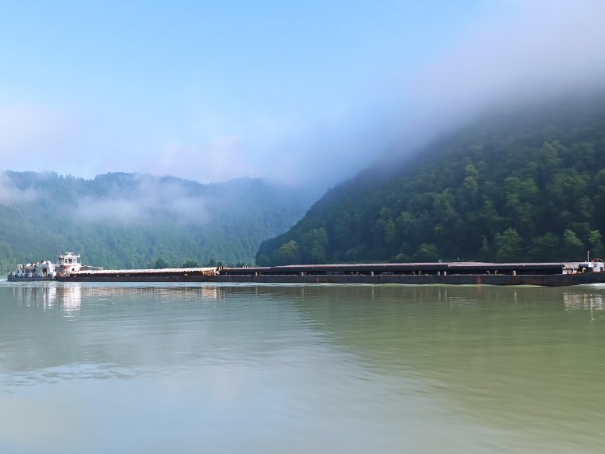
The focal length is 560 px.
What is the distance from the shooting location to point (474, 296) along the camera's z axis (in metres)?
71.8

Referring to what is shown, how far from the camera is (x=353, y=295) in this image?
7788cm

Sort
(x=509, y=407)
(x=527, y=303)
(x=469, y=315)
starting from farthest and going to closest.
(x=527, y=303) > (x=469, y=315) > (x=509, y=407)

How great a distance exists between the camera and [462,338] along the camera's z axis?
113 feet

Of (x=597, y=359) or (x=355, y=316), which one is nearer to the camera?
(x=597, y=359)

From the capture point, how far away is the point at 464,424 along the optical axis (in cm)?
1695

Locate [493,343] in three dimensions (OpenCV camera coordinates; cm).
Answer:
(1087, 666, 3220)

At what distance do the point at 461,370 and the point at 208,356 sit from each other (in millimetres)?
13386

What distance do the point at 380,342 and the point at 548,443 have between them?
62.1 ft

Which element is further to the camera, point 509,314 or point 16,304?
point 16,304

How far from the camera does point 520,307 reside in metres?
54.6

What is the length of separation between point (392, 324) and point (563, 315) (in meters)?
14.8

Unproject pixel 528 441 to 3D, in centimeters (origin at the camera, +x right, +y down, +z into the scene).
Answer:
(610, 581, 1533)

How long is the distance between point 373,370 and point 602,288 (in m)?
68.2

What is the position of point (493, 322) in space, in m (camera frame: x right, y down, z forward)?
(14.56, 7.25, 42.93)

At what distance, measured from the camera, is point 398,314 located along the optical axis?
50654mm

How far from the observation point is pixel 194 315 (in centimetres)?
5402

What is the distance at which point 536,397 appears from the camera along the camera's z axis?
1990 centimetres

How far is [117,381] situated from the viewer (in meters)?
24.5

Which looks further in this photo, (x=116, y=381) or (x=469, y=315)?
(x=469, y=315)

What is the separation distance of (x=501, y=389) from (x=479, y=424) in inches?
181

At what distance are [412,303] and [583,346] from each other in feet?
107

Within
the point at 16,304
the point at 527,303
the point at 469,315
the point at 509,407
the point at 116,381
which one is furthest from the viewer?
the point at 16,304
